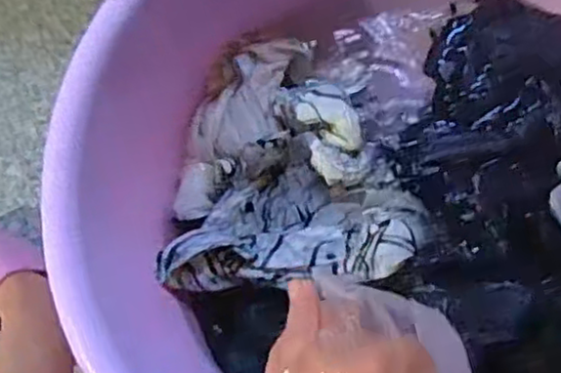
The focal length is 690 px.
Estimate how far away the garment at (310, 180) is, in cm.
66.8
